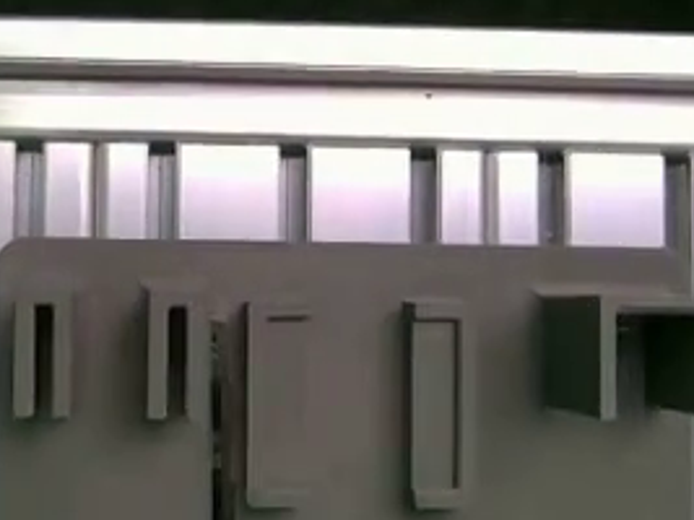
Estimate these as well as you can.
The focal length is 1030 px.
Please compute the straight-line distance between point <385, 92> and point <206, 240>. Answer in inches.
2.8 inches
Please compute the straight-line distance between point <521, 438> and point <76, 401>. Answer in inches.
5.2 inches
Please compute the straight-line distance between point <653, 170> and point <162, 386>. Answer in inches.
6.6 inches
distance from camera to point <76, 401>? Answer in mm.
290 millimeters
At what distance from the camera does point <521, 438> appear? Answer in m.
0.318 meters
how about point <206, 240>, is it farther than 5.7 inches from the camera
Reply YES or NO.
YES
